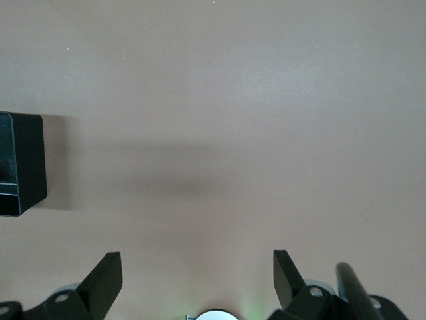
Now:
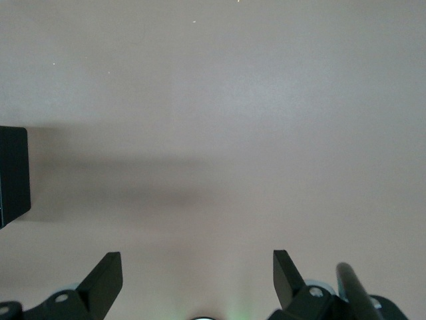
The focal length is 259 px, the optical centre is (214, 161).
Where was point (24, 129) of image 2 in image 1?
[40, 116]
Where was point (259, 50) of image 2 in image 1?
[283, 33]
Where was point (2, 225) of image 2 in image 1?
[20, 212]
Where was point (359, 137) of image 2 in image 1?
[390, 129]
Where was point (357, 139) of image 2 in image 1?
[387, 131]
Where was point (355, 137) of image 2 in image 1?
[385, 128]
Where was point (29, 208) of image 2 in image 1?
[45, 196]
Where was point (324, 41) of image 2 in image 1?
[356, 23]
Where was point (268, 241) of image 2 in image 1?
[286, 236]
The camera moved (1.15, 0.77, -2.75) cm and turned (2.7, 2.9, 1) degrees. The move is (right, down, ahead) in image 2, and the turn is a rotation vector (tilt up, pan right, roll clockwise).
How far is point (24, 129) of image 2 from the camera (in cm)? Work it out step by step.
In image 1: (40, 116)
Lens distortion: small
With the camera's turn undone = (40, 116) rotated by (-2.7, -2.9, -1) degrees = (21, 130)
Parallax in x = 21 − 24 = -3 px, too small to triangulate
Estimated depth ≈ 64.4 cm
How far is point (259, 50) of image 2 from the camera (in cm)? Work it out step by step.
In image 1: (283, 33)
Lens distortion: small
With the camera's turn undone = (283, 33) rotated by (-2.7, -2.9, -1) degrees = (266, 48)
Parallax in x = 266 − 259 = 7 px, too small to triangulate
Estimated depth ≈ 61.3 cm
